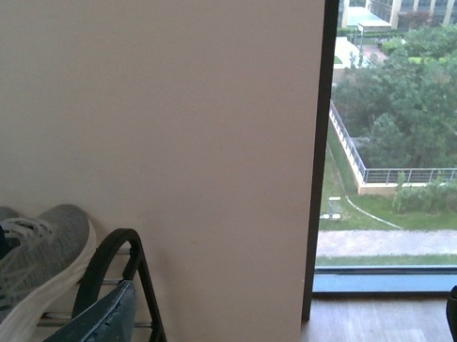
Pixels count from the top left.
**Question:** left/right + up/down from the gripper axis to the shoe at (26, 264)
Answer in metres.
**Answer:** 0.270 metres to the left, 0.188 metres down

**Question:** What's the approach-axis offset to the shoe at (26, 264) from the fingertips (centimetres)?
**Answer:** 25.1 centimetres

